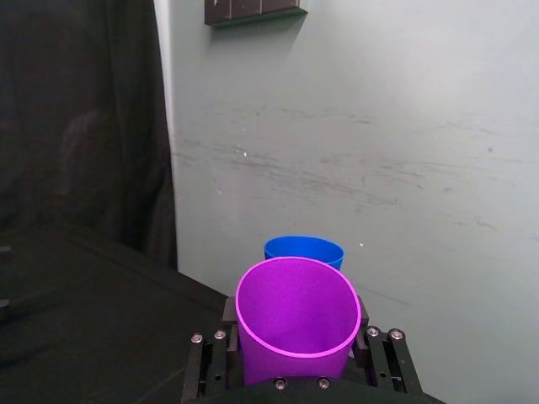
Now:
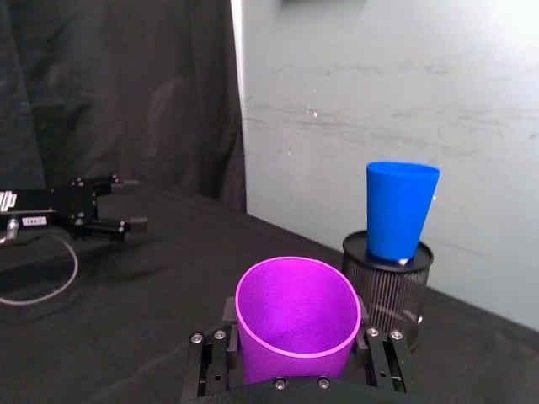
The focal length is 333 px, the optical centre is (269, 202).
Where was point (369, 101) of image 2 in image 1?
[297, 144]
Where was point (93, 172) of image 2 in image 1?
out of view
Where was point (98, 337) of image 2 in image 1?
out of view
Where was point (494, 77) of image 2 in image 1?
[412, 130]
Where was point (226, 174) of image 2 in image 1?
[153, 212]
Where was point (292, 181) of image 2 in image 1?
[223, 221]
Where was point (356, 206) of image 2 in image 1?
hidden
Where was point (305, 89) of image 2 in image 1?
[234, 128]
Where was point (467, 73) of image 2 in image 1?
[388, 125]
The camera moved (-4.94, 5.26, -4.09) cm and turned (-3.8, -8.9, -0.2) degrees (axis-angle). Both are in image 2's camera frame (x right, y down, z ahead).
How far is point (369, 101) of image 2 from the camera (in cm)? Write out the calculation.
In image 1: (297, 144)
Lens distortion: small
Without the rotation = (297, 144) rotated by (3.8, 8.9, 0.2) degrees = (351, 119)
Disparity in x = 351 - 369 = -18 px
Pixels from centre = 351 - 269 = 82 px
Depth = (focal length * move right - pixels from centre * move ahead) / disparity = (333 * (-4.94) - 82 * (-4.09)) / (-18) = (-1645.02 - (-335.38)) / (-18) = -1309.64 / (-18) = 72.8 cm
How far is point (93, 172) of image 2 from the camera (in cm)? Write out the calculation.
In image 1: out of view, so can't triangulate
Depth ~ 82.3 cm
